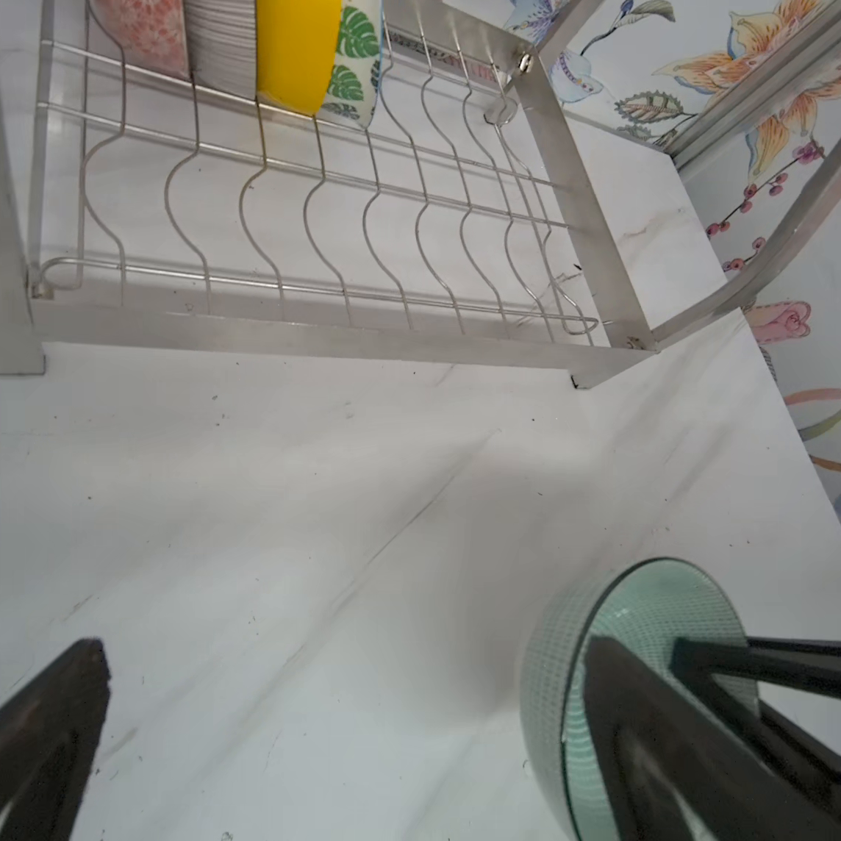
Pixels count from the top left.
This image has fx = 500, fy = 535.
The along-axis distance from the fingertips to the leaf-print bowl near <351, 95> works out to 26.6 centimetres.
Relative to the gripper, the glossy yellow bowl near <288, 70> is on the left.
I need to move sideways to line up with the leaf-print bowl near <351, 95>, and the move is 0.2 centimetres right.
